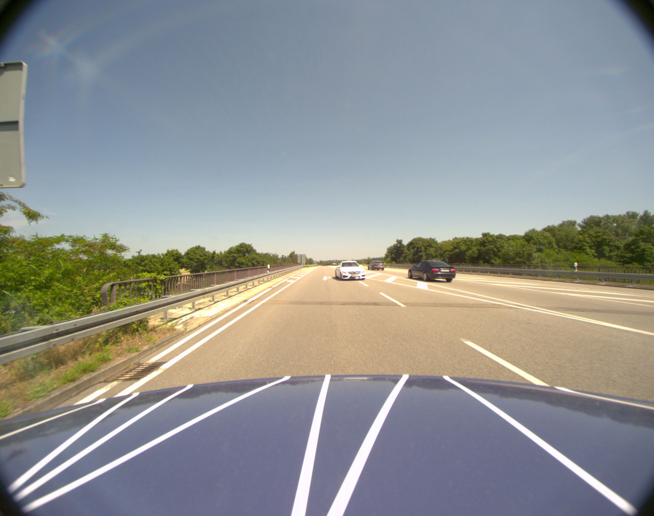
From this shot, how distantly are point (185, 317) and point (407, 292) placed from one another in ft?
29.3

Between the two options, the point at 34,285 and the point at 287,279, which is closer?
the point at 34,285

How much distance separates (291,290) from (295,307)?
16.2ft

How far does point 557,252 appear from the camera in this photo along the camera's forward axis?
5679 centimetres

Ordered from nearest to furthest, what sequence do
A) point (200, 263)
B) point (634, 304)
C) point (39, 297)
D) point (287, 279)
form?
1. point (39, 297)
2. point (634, 304)
3. point (287, 279)
4. point (200, 263)

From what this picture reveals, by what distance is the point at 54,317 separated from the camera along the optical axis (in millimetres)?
5781

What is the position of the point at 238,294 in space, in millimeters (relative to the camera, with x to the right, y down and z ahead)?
(-4271, 1630, 10941)

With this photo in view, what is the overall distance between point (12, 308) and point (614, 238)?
88.3 metres

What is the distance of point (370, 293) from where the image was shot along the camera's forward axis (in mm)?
11190

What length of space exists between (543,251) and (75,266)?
70.2 meters

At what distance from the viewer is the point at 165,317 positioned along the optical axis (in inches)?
207

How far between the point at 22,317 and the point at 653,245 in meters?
92.5

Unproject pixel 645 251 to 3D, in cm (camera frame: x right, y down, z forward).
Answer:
(6727, -187, 4878)

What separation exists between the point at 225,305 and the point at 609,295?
16901 millimetres

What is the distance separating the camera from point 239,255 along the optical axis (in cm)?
6395

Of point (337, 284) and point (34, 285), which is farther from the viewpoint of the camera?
point (337, 284)

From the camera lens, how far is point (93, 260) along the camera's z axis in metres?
8.83

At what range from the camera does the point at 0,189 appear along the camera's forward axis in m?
3.01

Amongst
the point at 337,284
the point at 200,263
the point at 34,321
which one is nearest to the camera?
the point at 34,321

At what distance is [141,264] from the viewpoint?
144 feet

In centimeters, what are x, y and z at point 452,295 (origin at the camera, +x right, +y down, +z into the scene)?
(539, 150, 996)

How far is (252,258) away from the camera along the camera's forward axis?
63892 mm

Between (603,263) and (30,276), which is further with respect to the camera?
(603,263)
